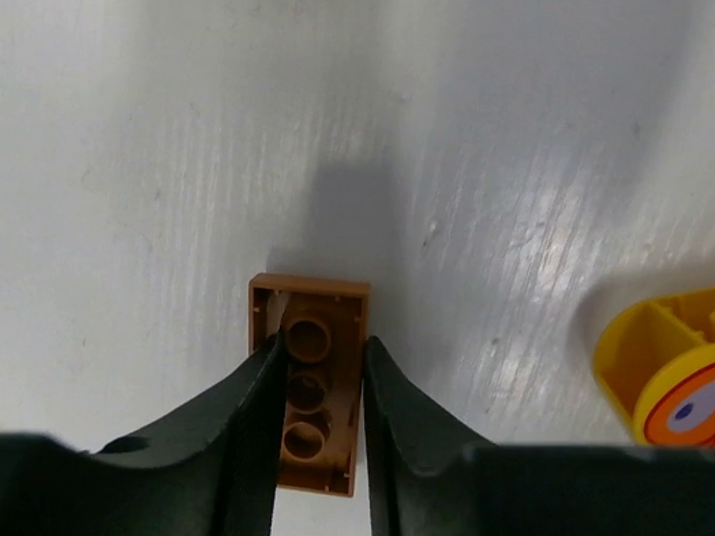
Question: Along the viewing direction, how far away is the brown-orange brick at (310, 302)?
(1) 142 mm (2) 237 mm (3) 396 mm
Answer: 1

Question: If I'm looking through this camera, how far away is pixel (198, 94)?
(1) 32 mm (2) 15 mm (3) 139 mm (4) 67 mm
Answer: 3

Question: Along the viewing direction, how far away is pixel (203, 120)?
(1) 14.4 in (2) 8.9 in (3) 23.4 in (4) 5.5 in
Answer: 4

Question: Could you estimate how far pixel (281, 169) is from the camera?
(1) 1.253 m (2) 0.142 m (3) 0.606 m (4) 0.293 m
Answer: 2

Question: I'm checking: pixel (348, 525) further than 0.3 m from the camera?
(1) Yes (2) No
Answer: 2

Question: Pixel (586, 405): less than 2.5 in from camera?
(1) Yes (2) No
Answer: 2

